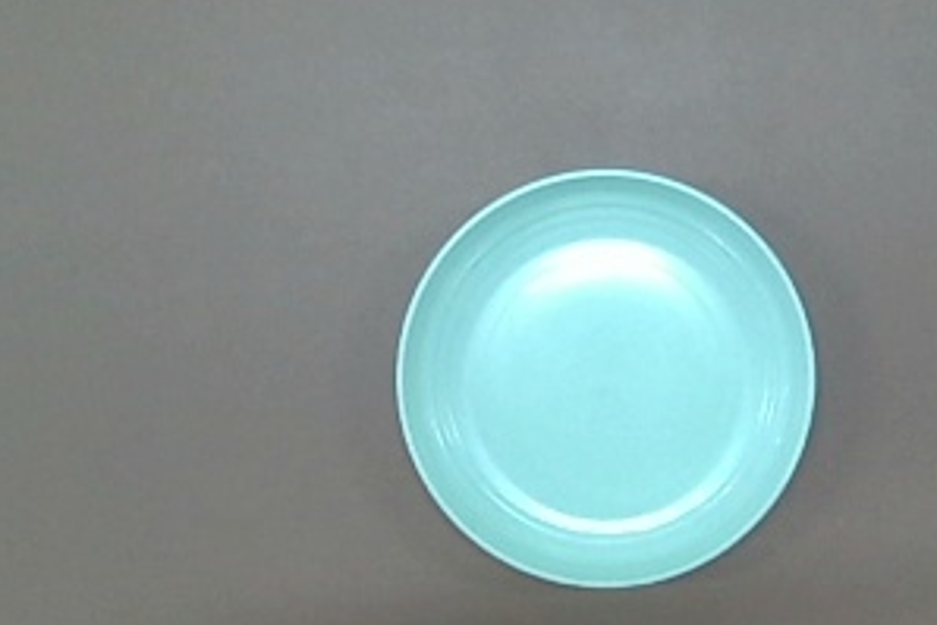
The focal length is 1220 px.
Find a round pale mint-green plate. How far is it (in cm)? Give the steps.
Position in the image: (608, 350)
Endpoints: (397, 378), (812, 378)
Apparent span = 812 - 397 = 415 px
Real span ≈ 19.6 cm
Depth = focal length * real span / apparent span = 1220 * 19.6 / 415 = 57.6 cm
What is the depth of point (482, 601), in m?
0.62
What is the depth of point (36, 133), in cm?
58.5
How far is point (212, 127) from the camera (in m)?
0.58
